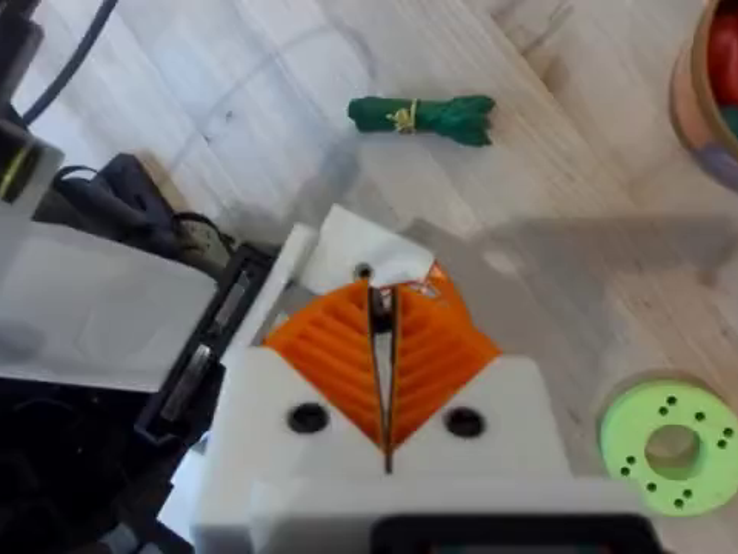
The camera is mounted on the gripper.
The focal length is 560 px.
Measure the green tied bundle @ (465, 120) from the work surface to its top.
2.2 centimeters
